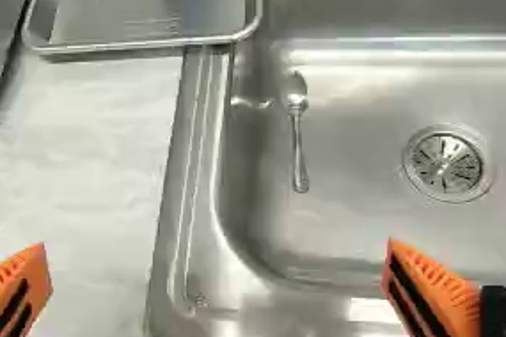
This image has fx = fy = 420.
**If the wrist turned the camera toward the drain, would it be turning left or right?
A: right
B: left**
A

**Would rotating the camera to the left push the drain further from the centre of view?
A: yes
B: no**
A

